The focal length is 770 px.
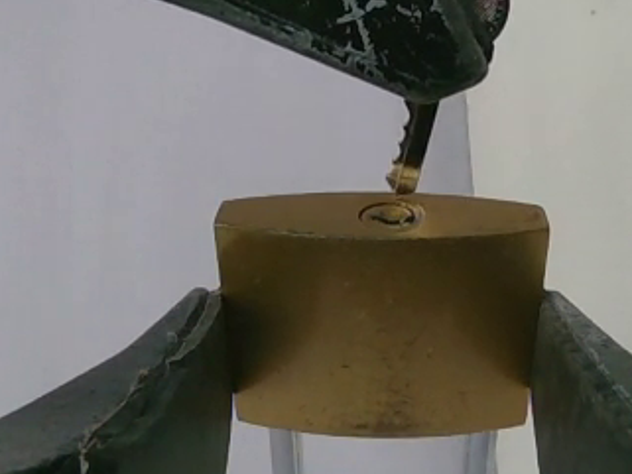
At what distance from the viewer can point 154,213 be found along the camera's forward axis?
64.4cm

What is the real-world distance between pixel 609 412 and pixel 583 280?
47.6 cm

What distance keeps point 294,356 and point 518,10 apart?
21.82 inches

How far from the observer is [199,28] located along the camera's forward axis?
26.73 inches

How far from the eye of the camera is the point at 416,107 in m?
0.128

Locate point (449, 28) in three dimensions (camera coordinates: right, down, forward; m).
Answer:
(0.020, -0.031, 0.113)

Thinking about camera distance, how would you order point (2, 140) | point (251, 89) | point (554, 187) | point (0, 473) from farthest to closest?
1. point (251, 89)
2. point (2, 140)
3. point (554, 187)
4. point (0, 473)

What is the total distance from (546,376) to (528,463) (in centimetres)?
52.5

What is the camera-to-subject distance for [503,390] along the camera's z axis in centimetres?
13.0

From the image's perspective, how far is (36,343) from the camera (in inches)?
23.80

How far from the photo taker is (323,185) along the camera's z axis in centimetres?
68.6

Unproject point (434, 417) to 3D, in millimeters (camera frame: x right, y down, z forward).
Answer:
(20, 30, 127)

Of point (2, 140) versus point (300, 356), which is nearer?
point (300, 356)

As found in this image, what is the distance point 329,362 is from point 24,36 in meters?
0.594

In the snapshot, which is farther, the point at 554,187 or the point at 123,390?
the point at 554,187

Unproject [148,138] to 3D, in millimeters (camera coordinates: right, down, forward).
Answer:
(-137, -82, 652)

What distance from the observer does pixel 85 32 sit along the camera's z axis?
0.653 meters

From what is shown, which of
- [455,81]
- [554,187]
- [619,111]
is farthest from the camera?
[554,187]

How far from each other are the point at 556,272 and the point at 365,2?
491 millimetres

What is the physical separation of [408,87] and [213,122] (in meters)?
0.563

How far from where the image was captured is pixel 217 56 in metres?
0.679

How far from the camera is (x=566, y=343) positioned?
0.370 feet

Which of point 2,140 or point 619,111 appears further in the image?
point 2,140
